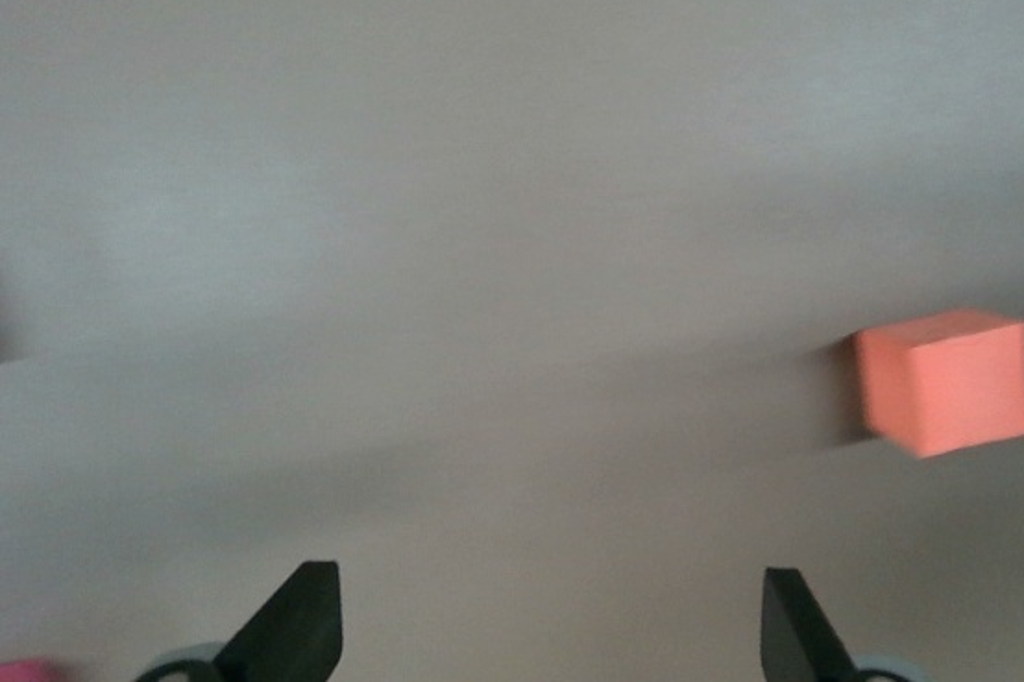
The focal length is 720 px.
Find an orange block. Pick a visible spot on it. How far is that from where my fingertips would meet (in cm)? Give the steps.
Where the fingertips would meet: pixel (552, 607), depth ≈ 16.4 cm
Orange block: pixel (945, 381), depth ≈ 36.7 cm
Ahead = object depth - fingertip depth = 36.7 - 16.4 = 20.3 cm
Right of the fingertips ≈ 19.0 cm
Down from the fingertips ≈ -3.9 cm
Distance = √(ahead² + right² + down²) = √(20.3² + 19.0² + (-3.9)²) = 28.1 cm
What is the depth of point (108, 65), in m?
0.367
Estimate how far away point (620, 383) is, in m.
0.414
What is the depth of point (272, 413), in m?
0.404
